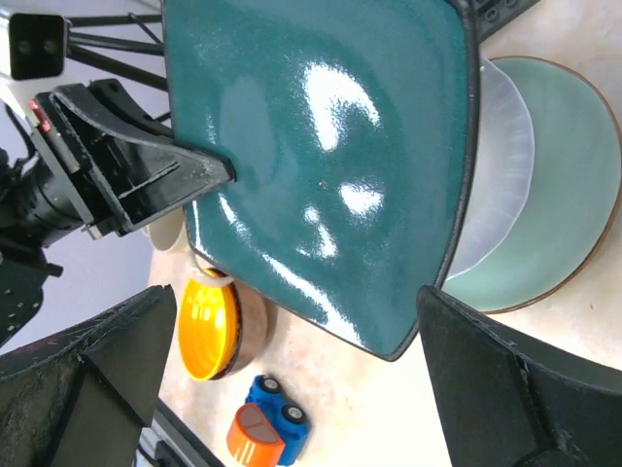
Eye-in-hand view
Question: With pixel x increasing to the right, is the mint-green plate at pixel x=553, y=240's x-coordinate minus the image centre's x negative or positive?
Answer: Positive.

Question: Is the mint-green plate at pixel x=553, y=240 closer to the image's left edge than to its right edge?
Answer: No.

